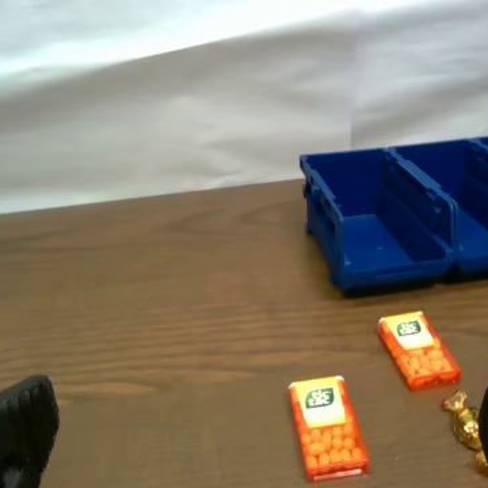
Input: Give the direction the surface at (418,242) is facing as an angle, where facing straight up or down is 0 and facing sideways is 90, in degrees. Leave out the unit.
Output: 88
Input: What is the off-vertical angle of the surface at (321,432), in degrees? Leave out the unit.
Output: 87
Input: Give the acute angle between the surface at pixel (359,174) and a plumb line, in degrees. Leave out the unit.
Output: 1
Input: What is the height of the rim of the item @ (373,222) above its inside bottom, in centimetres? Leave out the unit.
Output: 8.0
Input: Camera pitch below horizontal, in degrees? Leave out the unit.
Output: 31
